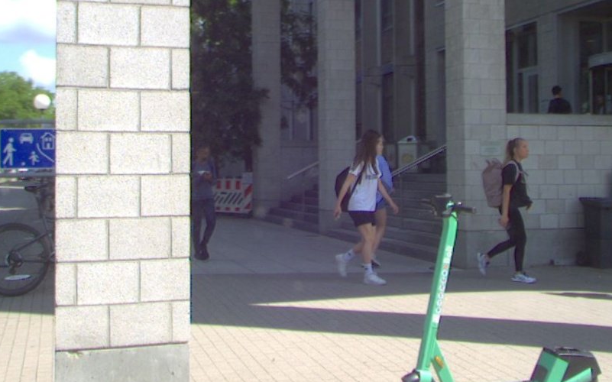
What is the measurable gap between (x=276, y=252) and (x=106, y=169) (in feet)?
29.4

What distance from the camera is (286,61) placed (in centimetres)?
2244

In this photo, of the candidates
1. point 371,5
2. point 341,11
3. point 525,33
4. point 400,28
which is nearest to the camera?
point 341,11

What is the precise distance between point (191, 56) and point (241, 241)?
10.5 meters

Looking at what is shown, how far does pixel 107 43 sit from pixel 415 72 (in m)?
22.3

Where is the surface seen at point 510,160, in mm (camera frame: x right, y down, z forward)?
(2372, -355, 9038)

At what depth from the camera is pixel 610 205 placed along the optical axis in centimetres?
1055

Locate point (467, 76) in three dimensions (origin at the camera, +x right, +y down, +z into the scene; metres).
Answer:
(2.18, -1.50, 10.40)

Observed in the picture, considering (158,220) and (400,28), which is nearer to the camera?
(158,220)

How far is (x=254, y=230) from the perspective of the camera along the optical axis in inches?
683

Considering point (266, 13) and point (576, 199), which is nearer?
point (576, 199)

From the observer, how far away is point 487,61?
10508mm

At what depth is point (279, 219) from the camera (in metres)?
19.1

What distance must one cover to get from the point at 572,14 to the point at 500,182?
9331 mm

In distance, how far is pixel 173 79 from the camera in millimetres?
3593

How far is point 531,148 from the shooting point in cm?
1077

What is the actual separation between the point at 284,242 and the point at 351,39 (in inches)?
173

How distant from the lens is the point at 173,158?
363cm

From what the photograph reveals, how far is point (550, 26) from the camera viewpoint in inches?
684

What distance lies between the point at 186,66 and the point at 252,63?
1817 centimetres

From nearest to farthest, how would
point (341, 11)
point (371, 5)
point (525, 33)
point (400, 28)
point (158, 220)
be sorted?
point (158, 220), point (341, 11), point (525, 33), point (400, 28), point (371, 5)

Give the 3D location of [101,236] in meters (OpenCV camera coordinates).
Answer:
(-0.98, 0.21, 3.51)
